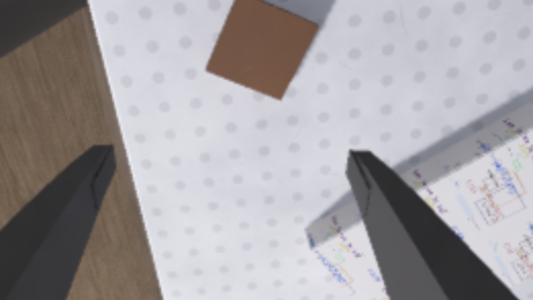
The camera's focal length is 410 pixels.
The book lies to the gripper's right.
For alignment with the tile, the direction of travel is right.
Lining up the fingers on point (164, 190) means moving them 5.0 centimeters to the left and 10.2 centimeters down.
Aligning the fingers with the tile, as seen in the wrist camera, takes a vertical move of 1.2 centimeters up.
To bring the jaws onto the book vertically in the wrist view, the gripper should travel 9.7 centimeters down.
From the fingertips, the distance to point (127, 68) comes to 13.3 centimeters.
